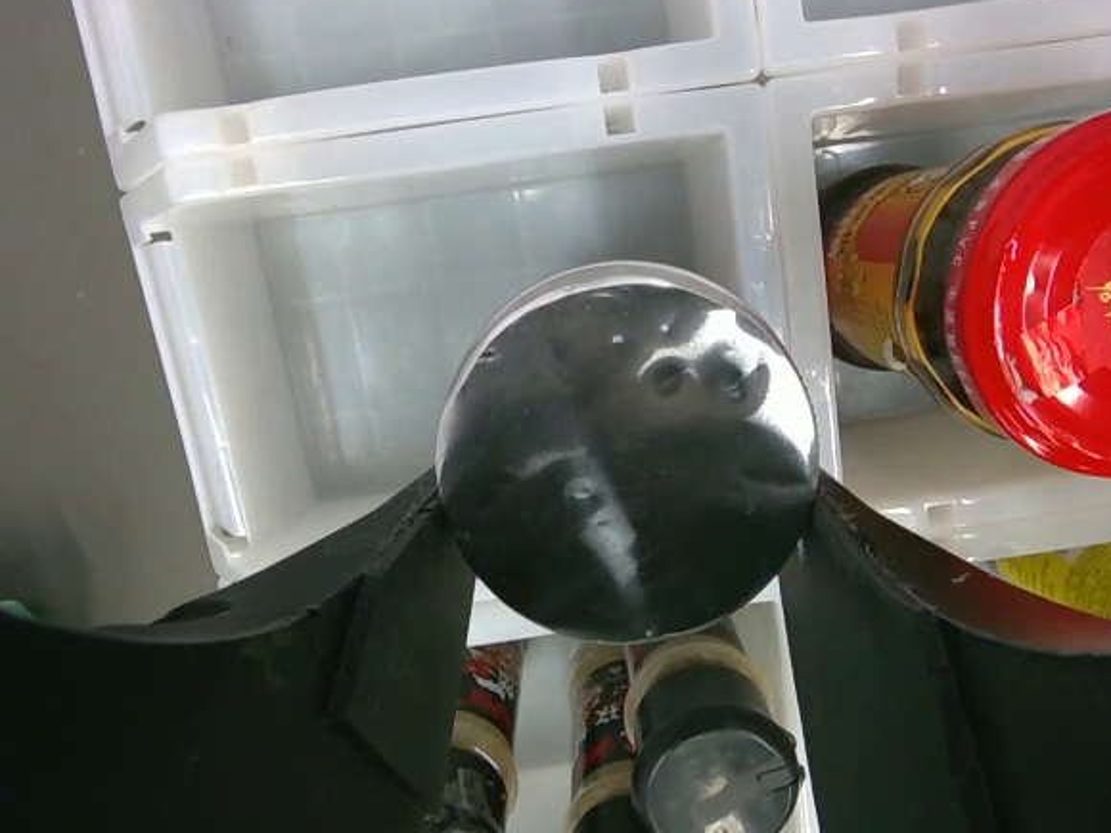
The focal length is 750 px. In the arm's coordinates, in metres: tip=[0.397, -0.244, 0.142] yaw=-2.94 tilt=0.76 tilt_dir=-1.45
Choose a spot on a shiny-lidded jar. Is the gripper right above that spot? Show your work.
Shiny-lidded jar: at (625, 450)
Spot straight below the gripper: (627, 470)
Gap right in the image: about -0.003 m
Gap up in the image: about 0.013 m
Image right, in the arm's axes = (cos(yaw), sin(yaw)) = (cos(-2.94), sin(-2.94)) = (-0.980, -0.200)
Image up, in the arm's axes = (-sin(yaw), cos(yaw)) = (0.200, -0.980)
Move = gap right * image right + gap up * image up = -0.003 * (-0.980, -0.200) + 0.013 * (0.200, -0.980) = (0.006, -0.012) m
Target = tip + move = (0.397, -0.244) + (0.006, -0.012) = (0.403, -0.256) m
Length of the move = sqrt(0.006^2 + (-0.012)^2) = 0.013 m
Lined up (within 0.02 m)? 0.013 < 0.02, so yes
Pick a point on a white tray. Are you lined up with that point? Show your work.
White tray: at (441, 96)
Spot straight below the gripper: (627, 470)
Gap right in the image: about -0.041 m
Gap up in the image: about 0.081 m
Image right, in the arm's axes = (cos(yaw), sin(yaw)) = (cos(-2.94), sin(-2.94)) = (-0.980, -0.200)
Image up, in the arm's axes = (-sin(yaw), cos(yaw)) = (0.200, -0.980)
Move = gap right * image right + gap up * image up = -0.041 * (-0.980, -0.200) + 0.081 * (0.200, -0.980) = (0.056, -0.071) m
Target = tip + move = (0.397, -0.244) + (0.056, -0.071) = (0.453, -0.315) m
Length of the move = sqrt(0.056^2 + (-0.071)^2) = 0.090 m
Lined up (within 0.02 m)? 0.090 >= 0.02, so no
